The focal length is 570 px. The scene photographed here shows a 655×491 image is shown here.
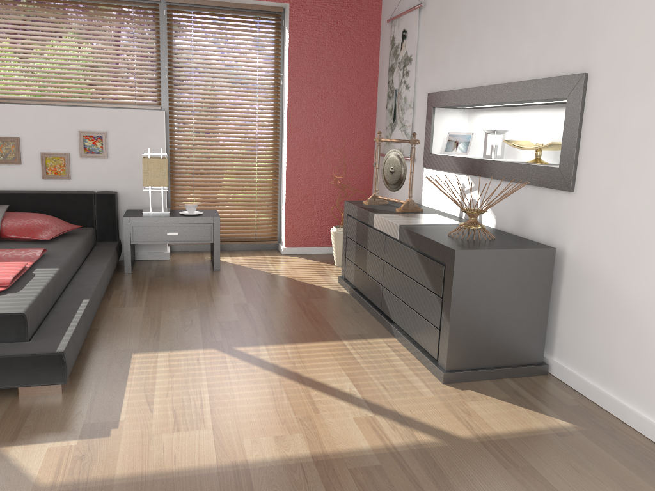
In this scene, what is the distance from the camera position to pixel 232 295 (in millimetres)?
3761

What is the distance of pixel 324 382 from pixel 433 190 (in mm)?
1879

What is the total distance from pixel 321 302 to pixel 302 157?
5.53 feet

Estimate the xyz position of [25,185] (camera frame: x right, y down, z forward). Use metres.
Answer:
(-2.30, -0.46, 4.32)

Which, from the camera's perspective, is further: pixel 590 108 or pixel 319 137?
pixel 319 137

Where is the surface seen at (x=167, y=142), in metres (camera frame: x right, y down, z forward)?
(-1.35, -0.88, 4.81)

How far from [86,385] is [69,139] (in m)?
2.58

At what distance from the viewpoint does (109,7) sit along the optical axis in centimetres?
452

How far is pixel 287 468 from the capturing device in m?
1.86

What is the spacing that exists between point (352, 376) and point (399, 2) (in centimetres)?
313

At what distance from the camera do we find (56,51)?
4493 millimetres

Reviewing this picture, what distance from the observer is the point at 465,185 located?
348cm

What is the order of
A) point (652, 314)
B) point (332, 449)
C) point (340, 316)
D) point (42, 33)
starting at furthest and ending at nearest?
1. point (42, 33)
2. point (340, 316)
3. point (652, 314)
4. point (332, 449)

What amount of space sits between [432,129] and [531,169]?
1.20 metres

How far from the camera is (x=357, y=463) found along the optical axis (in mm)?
1899

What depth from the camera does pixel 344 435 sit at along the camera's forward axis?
2074mm

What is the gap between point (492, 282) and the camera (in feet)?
8.24

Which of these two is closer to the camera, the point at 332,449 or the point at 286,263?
the point at 332,449

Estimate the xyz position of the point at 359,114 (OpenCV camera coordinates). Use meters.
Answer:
(0.28, -1.15, 4.97)

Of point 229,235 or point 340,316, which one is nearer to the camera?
point 340,316

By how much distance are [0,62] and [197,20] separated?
5.07 ft

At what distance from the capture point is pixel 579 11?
247cm

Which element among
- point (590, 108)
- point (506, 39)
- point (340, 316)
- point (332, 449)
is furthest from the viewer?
point (340, 316)
